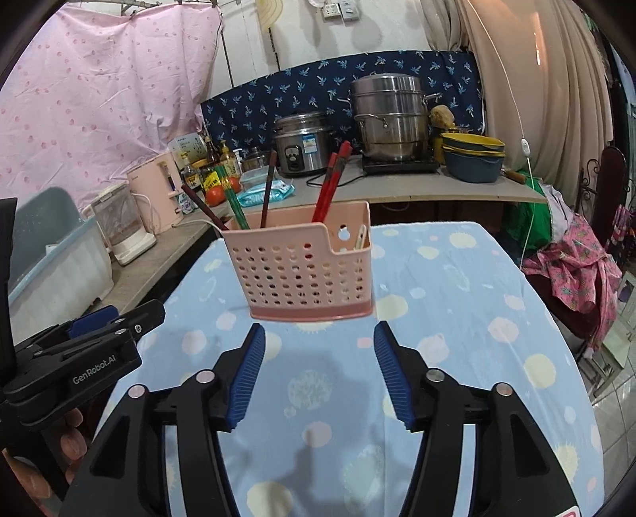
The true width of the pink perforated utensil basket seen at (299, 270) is 17.8 centimeters.
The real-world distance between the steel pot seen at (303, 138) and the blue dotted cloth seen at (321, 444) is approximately 93.5 centimeters.
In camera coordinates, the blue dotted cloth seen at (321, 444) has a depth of 20.0 centimeters.
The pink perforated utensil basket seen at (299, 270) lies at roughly 30.2 centimeters from the camera.
